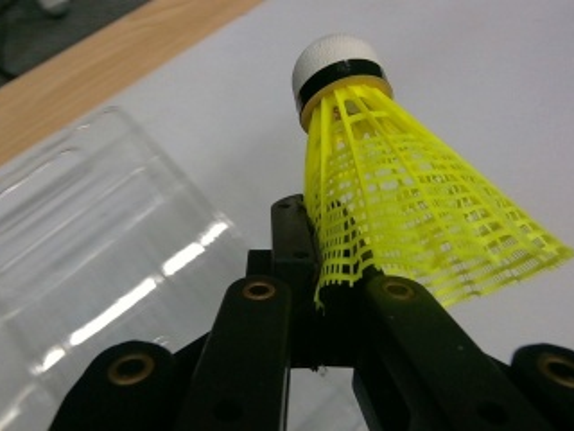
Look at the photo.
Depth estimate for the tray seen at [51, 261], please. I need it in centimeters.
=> Looks like 27.9 centimeters.
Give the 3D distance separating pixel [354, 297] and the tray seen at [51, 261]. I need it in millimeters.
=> Looks like 274 millimeters.
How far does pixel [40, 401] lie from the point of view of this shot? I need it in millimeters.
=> Pixel [40, 401] sits about 248 millimeters away.
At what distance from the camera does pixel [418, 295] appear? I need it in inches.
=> Somewhere near 2.9 inches.
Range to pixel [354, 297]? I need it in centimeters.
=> Approximately 8.2 centimeters.
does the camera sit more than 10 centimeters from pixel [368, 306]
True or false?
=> false
